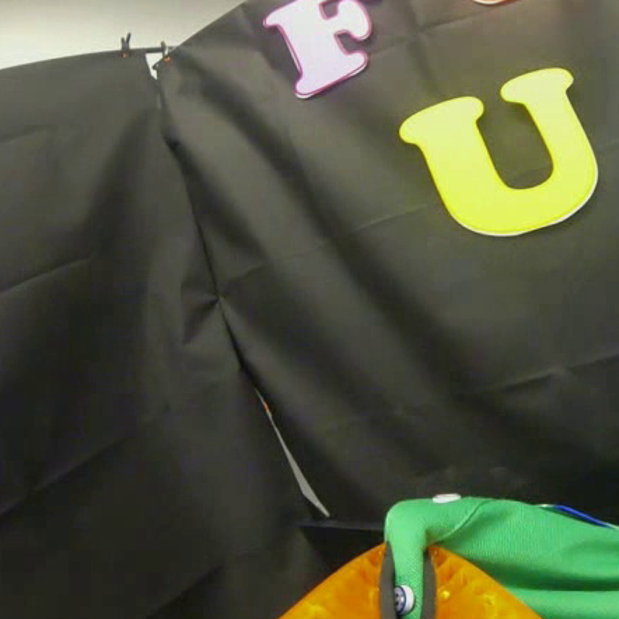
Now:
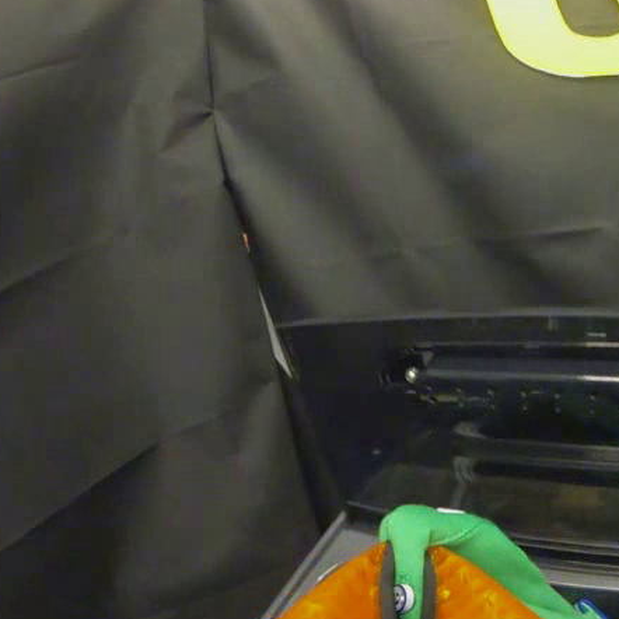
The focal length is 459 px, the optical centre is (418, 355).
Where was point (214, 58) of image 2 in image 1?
[207, 242]
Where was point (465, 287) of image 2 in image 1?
[450, 432]
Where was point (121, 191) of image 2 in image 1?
[156, 379]
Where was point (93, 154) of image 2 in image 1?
[125, 349]
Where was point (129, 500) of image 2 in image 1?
[200, 615]
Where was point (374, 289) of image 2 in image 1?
[377, 439]
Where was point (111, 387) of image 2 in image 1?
[176, 533]
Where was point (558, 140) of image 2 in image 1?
[506, 300]
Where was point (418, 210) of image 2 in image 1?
[401, 374]
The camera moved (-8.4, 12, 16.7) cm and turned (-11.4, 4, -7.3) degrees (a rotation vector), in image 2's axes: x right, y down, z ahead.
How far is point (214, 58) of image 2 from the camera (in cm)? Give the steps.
Match in image 1: (207, 242)
Lens distortion: too large to triangulate
Depth ≈ 57.8 cm
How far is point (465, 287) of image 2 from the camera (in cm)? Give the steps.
Match in image 1: (450, 432)
Lens distortion: too large to triangulate
Depth ≈ 72.5 cm
